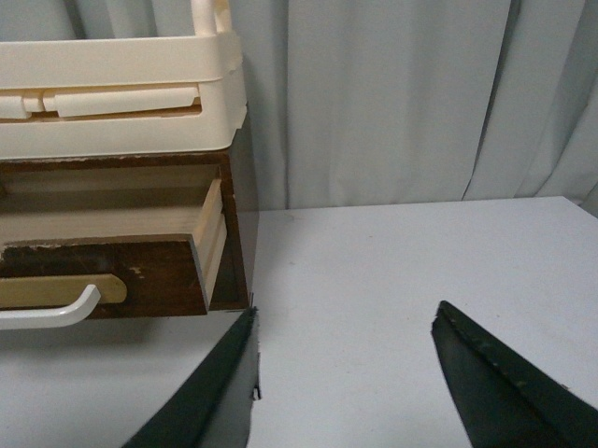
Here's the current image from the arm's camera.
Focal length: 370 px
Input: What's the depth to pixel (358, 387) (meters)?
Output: 0.391 m
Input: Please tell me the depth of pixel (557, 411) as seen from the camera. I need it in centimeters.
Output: 6.2 cm
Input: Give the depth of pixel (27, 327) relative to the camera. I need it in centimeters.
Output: 26.2 cm
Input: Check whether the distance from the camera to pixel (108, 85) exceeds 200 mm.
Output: Yes
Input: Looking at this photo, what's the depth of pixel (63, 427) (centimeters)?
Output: 36.0 cm
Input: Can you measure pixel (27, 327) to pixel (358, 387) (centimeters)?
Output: 30.3 cm
